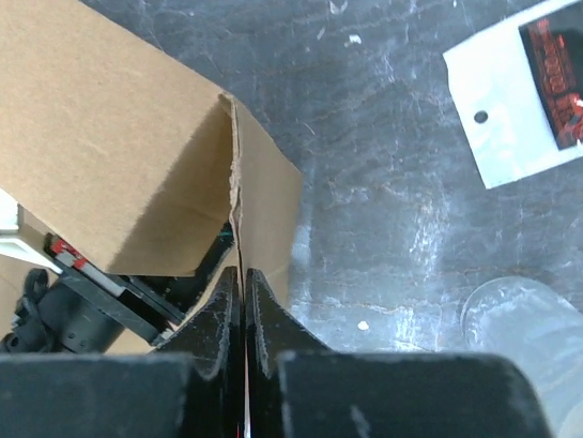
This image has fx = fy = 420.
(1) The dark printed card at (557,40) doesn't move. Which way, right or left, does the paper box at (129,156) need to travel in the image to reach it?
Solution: right
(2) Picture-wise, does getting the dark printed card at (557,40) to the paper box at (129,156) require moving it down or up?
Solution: down
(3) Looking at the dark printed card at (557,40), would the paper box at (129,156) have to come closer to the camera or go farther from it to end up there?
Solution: farther
